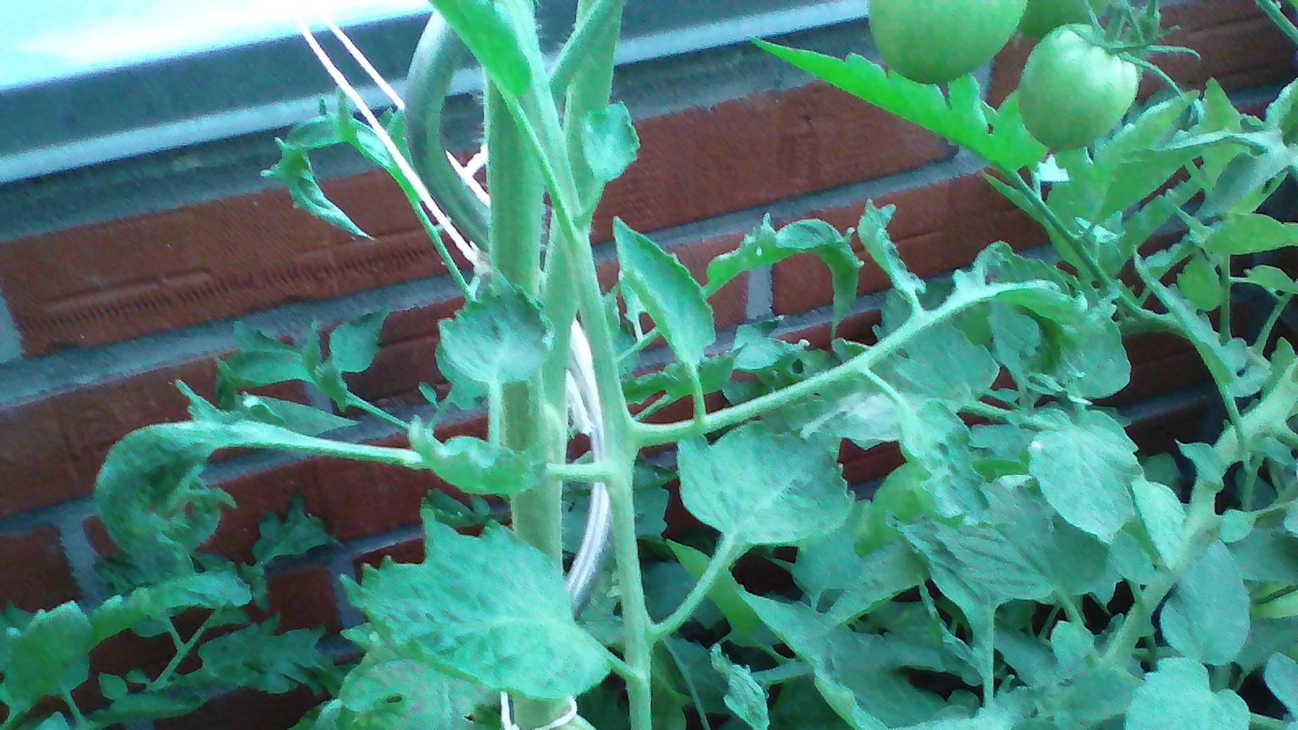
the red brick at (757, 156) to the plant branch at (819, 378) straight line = 416 mm
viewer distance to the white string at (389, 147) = 511 mm
